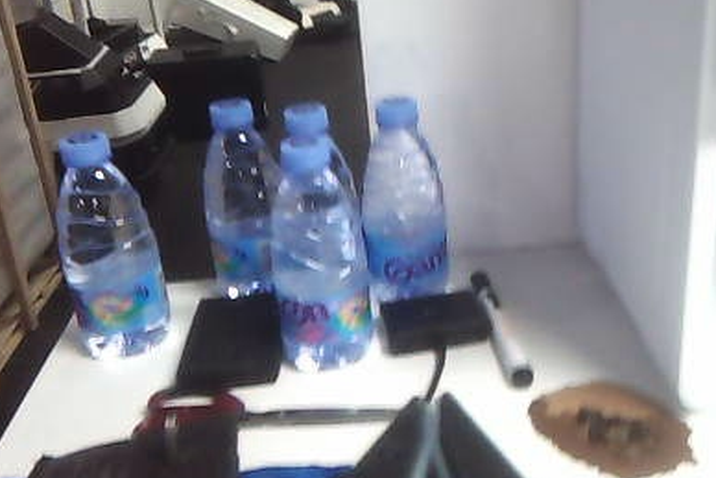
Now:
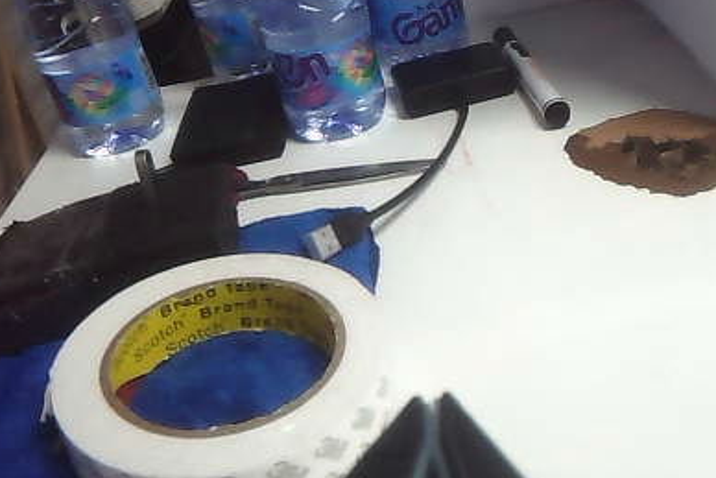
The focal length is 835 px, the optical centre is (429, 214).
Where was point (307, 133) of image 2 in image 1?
[299, 361]
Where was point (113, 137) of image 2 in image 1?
[121, 340]
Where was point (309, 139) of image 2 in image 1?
[301, 368]
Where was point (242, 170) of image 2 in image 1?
[240, 397]
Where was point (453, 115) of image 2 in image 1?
[431, 359]
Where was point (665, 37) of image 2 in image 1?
[619, 303]
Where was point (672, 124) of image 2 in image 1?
[619, 400]
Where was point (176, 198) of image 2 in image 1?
[192, 449]
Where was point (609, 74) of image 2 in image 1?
[569, 336]
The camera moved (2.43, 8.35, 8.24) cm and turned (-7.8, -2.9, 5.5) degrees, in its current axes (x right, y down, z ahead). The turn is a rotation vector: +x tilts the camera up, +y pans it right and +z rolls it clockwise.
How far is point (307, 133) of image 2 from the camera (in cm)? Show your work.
Match in image 1: (299, 361)
Lens distortion: small
Without the rotation = (299, 361) rotated by (7.8, 2.9, -5.5) degrees = (353, 255)
Parallax in y = 255 - 133 = 122 px
Pixels from centre = 255 - 214 = 41 px
Depth = (focal length · move down - pixels from centre · move ahead) / parallax = (835 · 8.35 - 41 · 8.24) / 122 = (6972.25 - 337.84) / 122 = 6634.41 / 122 = 54.4 cm
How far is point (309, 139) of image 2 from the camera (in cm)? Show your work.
Match in image 1: (301, 368)
Lens distortion: small
Without the rotation = (301, 368) rotated by (7.8, 2.9, -5.5) degrees = (355, 261)
Parallax in y = 261 - 139 = 122 px
Pixels from centre = 261 - 214 = 47 px
Depth = (focal length · move down - pixels from centre · move ahead) / parallax = (835 · 8.35 - 47 · 8.24) / 122 = (6972.25 - 387.28) / 122 = 6584.97 / 122 = 54.0 cm
